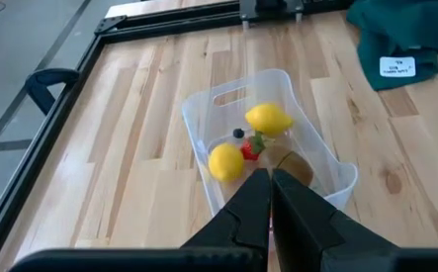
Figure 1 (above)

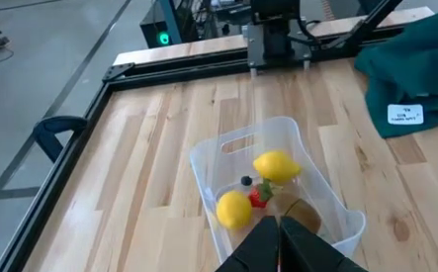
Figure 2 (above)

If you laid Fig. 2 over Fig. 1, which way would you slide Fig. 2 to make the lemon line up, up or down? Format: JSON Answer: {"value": "up"}
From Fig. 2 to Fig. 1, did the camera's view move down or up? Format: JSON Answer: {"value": "down"}
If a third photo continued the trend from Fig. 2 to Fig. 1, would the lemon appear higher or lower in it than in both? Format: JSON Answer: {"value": "higher"}
